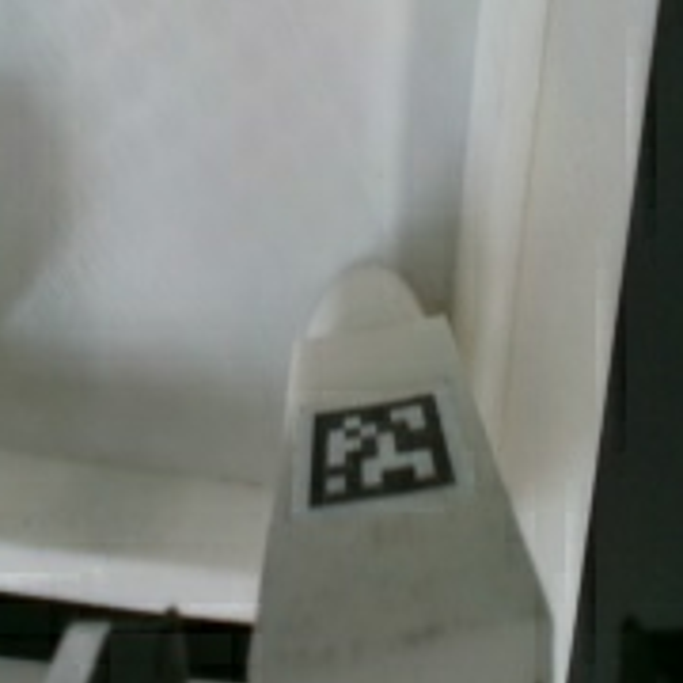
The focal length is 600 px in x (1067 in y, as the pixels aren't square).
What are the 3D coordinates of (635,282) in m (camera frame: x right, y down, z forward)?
(0.073, -0.008, 0.147)

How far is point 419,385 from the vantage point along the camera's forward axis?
0.328 ft

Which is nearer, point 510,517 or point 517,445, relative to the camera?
point 510,517

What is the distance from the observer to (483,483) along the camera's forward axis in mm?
78

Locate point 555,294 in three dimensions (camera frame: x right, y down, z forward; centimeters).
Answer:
(4.3, -0.5, 12.0)

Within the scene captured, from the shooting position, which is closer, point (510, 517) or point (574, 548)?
point (510, 517)

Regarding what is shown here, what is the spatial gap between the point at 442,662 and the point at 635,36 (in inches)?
3.36

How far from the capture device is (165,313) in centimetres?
14.5

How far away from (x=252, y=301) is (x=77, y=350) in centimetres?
4.2

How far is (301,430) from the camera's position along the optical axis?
3.71 inches

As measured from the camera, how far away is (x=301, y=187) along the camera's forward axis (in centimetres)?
14.1

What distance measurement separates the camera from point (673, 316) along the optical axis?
0.15 metres

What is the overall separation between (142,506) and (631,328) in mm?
123

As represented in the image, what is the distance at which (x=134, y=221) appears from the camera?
14.1 centimetres

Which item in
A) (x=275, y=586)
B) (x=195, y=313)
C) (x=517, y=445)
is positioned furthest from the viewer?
(x=195, y=313)

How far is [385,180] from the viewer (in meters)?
0.14

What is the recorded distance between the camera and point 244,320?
0.478 feet

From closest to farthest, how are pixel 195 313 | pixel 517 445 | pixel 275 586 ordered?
pixel 275 586
pixel 517 445
pixel 195 313

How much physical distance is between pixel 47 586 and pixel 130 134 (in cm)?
6.0

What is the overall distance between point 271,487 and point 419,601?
0.303ft

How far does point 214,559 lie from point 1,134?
7.2cm

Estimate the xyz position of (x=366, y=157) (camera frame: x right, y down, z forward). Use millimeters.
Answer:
(6, -24, 140)

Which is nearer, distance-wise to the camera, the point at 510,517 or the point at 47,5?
the point at 510,517
